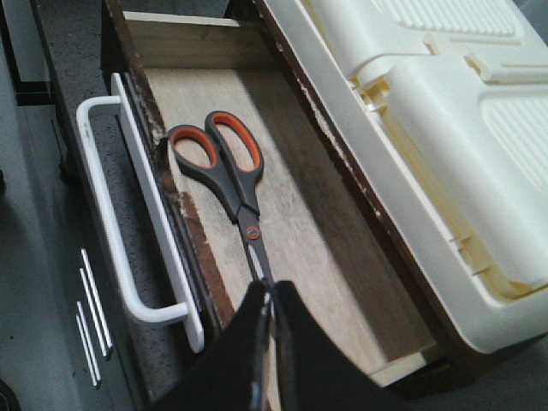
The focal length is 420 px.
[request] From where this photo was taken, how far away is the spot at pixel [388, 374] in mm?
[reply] 244
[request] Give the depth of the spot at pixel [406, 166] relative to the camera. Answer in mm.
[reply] 257
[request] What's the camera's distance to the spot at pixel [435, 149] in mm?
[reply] 240
